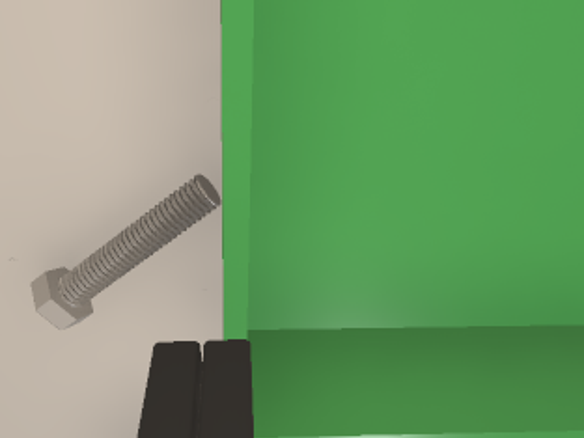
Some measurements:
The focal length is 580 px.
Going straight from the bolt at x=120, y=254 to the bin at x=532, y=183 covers 5 inches.
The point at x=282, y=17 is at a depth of 6 inches.
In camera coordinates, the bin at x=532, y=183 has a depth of 8 inches.
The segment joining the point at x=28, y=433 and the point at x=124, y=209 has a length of 5 inches.
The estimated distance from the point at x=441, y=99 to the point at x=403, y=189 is 1 inch.
